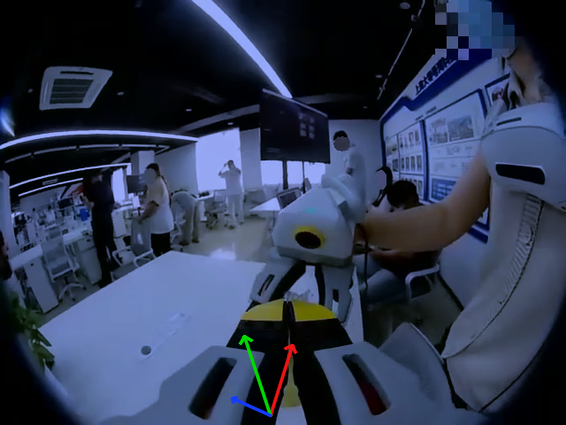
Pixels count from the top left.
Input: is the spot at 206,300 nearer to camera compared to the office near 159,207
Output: Yes
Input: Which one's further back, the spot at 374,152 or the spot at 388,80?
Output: spot at 374,152
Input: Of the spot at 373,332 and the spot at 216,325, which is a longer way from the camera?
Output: spot at 373,332
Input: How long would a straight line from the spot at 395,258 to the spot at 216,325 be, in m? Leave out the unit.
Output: 1.02
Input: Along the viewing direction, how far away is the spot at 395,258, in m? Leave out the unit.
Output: 0.99
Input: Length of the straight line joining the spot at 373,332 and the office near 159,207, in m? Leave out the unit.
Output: 2.22
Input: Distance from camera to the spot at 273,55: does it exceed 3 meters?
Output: No
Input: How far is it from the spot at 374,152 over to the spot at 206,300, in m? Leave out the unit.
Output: 4.67
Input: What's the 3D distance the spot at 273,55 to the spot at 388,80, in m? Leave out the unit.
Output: 2.01
